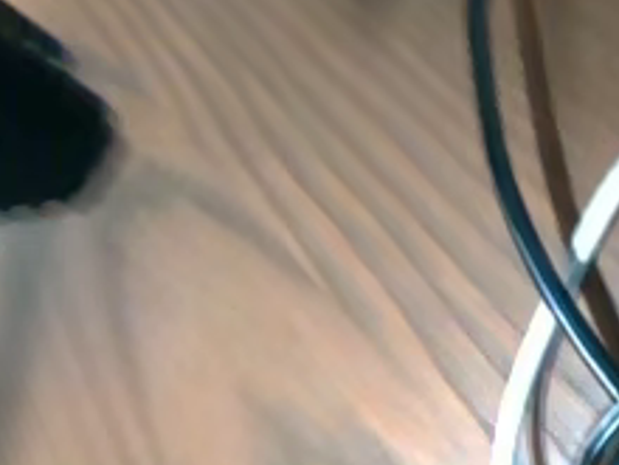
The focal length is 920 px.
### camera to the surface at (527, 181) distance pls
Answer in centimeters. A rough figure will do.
17 centimeters

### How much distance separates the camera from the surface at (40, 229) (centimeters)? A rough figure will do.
33 centimeters

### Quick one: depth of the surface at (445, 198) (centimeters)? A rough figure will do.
19 centimeters

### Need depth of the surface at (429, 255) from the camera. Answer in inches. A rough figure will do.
7 inches

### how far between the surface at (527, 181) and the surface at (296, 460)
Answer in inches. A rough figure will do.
3 inches

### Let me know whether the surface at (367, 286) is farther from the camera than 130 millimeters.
yes

